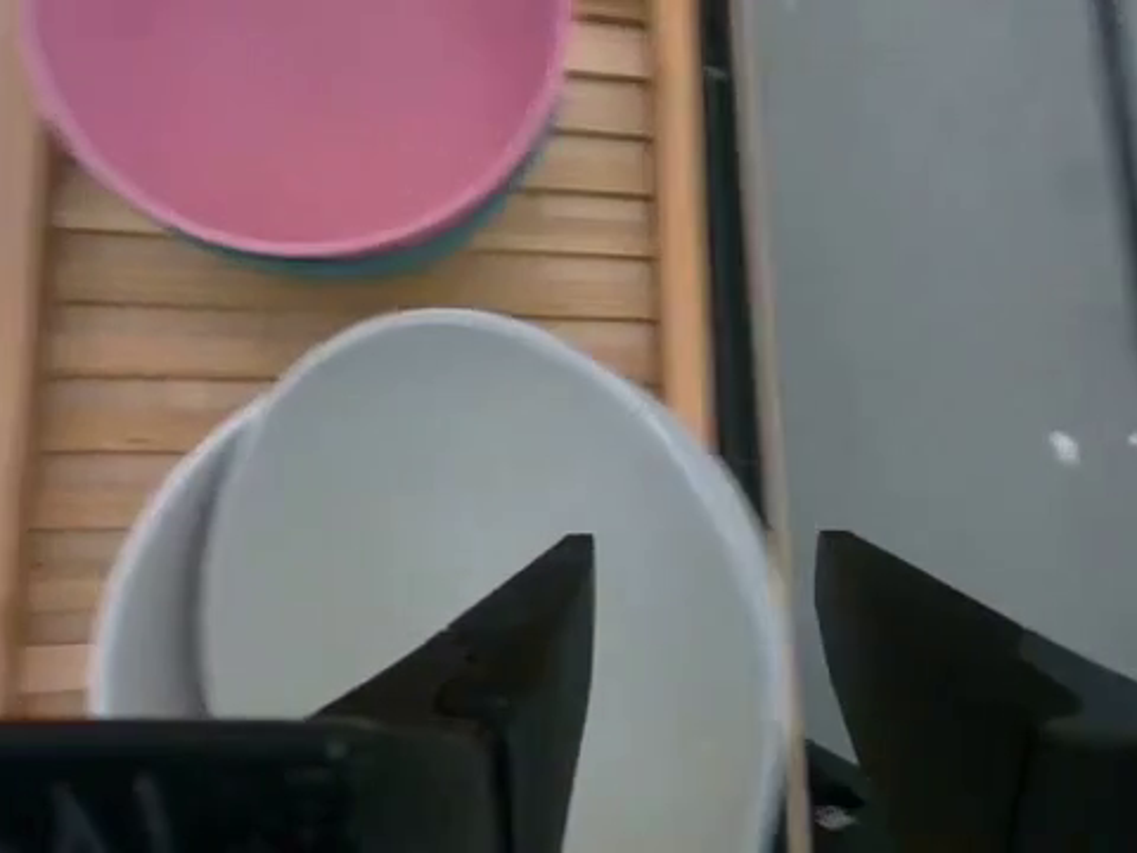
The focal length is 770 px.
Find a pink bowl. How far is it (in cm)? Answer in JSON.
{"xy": [306, 126], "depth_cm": 25.1}
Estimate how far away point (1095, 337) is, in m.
1.358
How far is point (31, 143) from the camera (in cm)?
26.2
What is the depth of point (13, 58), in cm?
26.3
